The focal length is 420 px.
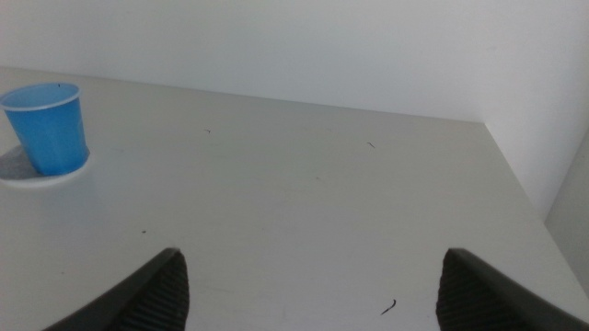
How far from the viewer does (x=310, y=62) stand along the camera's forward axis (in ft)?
2.041

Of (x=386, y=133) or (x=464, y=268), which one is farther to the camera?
(x=386, y=133)

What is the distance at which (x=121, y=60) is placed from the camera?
2.190ft

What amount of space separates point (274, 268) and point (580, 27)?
0.513 meters

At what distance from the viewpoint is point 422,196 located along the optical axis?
439 millimetres

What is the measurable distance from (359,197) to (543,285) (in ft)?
0.573

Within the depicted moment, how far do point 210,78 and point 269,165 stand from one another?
253 mm

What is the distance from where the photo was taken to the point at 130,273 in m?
0.317

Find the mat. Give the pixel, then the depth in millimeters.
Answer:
[27,173], 421 millimeters

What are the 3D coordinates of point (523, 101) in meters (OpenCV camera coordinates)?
(0.330, -0.091, 0.604)

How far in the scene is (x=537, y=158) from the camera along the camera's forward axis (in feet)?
2.119

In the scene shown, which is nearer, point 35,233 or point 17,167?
point 35,233

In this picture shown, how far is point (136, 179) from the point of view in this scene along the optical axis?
0.432 metres

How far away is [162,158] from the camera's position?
472 mm

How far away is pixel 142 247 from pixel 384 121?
0.385 meters

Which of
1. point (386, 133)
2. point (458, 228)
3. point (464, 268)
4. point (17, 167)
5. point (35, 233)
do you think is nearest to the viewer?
point (464, 268)

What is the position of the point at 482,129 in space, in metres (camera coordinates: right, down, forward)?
(0.270, -0.051, 0.602)

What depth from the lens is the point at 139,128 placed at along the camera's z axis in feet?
1.752
